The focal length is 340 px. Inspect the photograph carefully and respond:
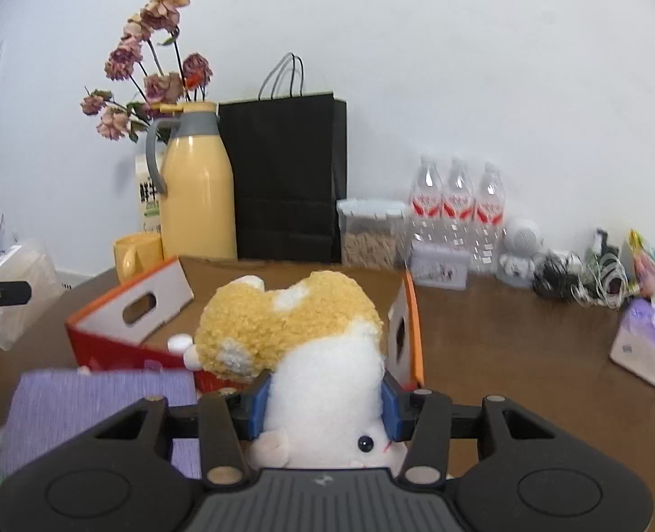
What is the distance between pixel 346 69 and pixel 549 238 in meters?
0.55

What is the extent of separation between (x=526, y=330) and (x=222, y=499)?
0.48 m

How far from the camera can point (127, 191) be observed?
847 mm

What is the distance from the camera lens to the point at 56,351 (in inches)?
12.71

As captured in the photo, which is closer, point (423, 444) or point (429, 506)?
point (429, 506)

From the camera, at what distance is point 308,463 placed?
0.304 ft

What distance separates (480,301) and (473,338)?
130mm

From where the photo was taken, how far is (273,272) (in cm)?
44.1

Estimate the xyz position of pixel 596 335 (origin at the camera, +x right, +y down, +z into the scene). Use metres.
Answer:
(0.422, 0.097, 0.393)

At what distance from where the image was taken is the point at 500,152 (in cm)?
58.2

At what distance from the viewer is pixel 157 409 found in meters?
0.08

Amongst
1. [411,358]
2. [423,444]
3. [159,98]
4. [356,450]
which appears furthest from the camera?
[159,98]

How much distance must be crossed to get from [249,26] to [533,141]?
0.66m

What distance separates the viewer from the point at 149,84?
497 mm

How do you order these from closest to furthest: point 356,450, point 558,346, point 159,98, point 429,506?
point 429,506 < point 356,450 < point 558,346 < point 159,98

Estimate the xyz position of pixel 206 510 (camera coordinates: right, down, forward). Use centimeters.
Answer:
(-2.0, 4.0, 4.2)

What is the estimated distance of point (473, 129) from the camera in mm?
585

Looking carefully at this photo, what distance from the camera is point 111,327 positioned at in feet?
1.03

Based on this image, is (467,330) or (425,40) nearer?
(467,330)

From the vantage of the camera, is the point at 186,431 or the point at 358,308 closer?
the point at 186,431

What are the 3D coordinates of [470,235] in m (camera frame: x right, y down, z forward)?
(0.272, -0.061, 0.601)

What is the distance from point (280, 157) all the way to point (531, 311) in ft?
1.70

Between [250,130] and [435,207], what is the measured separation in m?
0.38
